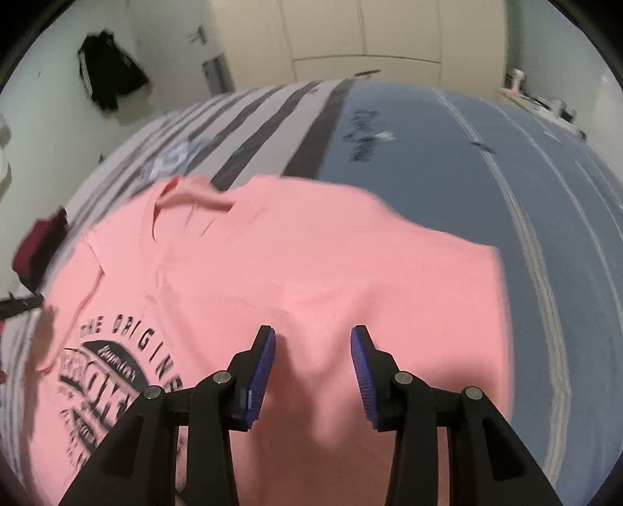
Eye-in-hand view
Depth to pixel x=479, y=151, please.
24.7 cm.
Find the depth of pixel x=185, y=279.
17.9 cm.
Can you tell how far pixel x=414, y=272 is from the camera?
15.1 cm.
Pixel x=331, y=285 and pixel x=346, y=231: how much farther off is the second one?
2.5 cm.
camera to pixel x=177, y=283 distance pls
17.8 cm.
Find the depth of pixel x=135, y=299.
17.5 cm.
In three-dimensional space, how far apart are pixel x=479, y=151 and pixel x=414, y=272?
25.5 cm.
